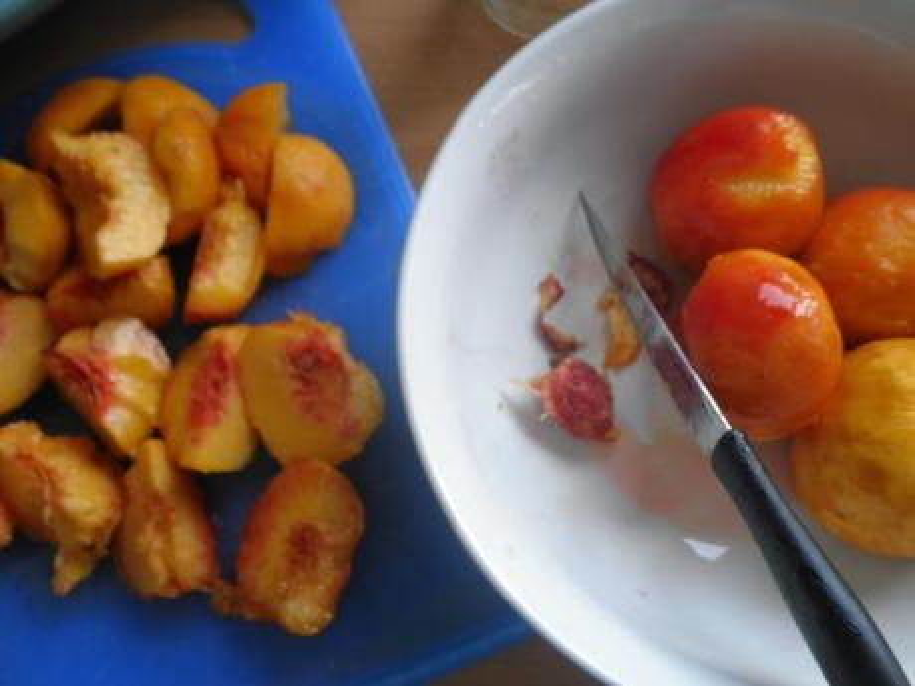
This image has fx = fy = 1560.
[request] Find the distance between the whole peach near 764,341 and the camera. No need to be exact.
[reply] Approximately 496 mm.
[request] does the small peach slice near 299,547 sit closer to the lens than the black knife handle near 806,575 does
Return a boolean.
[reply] False
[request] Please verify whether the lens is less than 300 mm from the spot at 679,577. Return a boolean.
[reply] False
